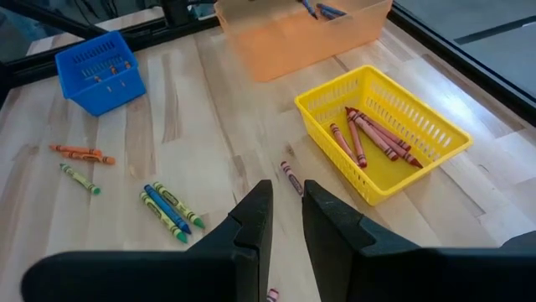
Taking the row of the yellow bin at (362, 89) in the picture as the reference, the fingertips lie below it.
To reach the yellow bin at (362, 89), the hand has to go right.
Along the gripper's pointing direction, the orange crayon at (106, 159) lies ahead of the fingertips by 0.25 m.
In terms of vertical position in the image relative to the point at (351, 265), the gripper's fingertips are further up.
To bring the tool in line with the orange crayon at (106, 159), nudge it left.
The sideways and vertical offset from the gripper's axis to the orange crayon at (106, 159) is 0.23 m to the left and 0.09 m down.
